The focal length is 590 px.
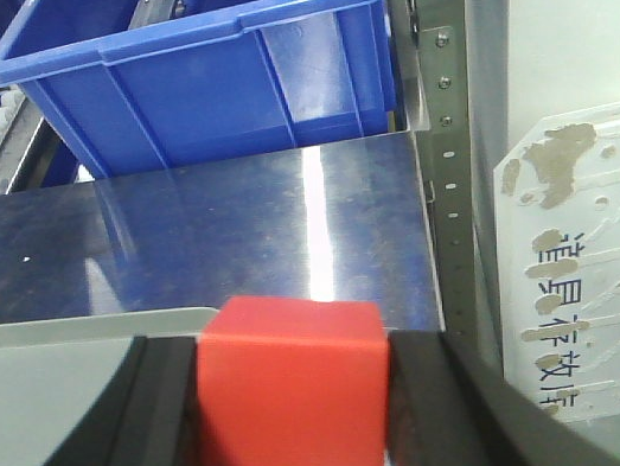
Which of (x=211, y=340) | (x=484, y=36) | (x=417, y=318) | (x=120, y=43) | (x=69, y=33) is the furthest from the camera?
(x=484, y=36)

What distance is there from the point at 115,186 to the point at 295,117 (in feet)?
0.609

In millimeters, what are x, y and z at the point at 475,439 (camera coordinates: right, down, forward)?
(25, 31, 91)

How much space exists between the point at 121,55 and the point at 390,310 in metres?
0.295

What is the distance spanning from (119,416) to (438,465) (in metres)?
0.047

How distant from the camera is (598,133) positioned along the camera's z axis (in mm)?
747

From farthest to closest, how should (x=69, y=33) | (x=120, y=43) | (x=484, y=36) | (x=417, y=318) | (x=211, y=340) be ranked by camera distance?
1. (x=484, y=36)
2. (x=69, y=33)
3. (x=120, y=43)
4. (x=417, y=318)
5. (x=211, y=340)

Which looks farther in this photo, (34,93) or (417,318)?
(34,93)

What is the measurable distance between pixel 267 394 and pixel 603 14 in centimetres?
71.2

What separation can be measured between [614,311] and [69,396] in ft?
2.743

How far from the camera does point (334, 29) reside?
1.528 ft

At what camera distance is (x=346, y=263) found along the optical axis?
42.3 centimetres

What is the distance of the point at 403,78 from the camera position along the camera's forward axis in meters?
0.598

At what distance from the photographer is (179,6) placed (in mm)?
784

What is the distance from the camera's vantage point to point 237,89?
1.666 feet

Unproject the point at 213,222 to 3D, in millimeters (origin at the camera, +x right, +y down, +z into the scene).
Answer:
(-81, -9, 491)

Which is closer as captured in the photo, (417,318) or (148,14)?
(417,318)

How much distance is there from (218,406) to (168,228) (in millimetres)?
409

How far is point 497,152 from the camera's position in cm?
82.4

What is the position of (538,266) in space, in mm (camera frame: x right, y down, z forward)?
(333, 48, 878)

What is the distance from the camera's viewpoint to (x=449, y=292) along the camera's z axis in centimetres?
87.6

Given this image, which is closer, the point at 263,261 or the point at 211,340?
the point at 211,340

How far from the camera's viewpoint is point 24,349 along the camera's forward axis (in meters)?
0.429
